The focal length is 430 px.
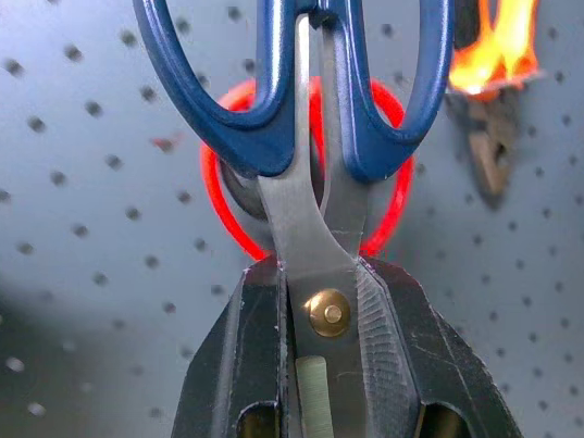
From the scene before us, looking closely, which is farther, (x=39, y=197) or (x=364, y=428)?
(x=39, y=197)

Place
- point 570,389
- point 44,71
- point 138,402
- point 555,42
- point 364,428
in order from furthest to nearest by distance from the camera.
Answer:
point 570,389, point 555,42, point 138,402, point 44,71, point 364,428

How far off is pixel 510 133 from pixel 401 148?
15.4 cm

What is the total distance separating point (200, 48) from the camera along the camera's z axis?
0.196m

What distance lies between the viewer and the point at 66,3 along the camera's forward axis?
0.595 feet

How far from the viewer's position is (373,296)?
0.277 ft

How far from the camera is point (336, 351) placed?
9.3cm

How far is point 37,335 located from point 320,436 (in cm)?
15.8

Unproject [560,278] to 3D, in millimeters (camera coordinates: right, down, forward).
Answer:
(162, 36, 260)

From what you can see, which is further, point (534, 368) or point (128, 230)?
point (534, 368)

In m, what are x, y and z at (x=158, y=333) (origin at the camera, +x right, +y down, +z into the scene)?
(-0.065, 0.056, 0.204)

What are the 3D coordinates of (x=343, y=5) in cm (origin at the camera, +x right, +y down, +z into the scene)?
(1.1, -4.7, 9.7)

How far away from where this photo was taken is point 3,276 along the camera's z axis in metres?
0.185

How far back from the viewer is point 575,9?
243 millimetres

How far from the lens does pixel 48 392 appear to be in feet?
0.640

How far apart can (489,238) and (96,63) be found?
0.221m

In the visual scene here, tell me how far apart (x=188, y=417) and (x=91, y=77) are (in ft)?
0.563

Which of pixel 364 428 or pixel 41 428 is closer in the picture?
pixel 364 428

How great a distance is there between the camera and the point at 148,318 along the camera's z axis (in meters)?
0.203

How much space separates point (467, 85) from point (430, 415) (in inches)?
7.14

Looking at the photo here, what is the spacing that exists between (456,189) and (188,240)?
14.5cm

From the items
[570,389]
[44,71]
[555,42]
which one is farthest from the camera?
[570,389]

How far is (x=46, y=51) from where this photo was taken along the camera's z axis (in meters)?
0.181
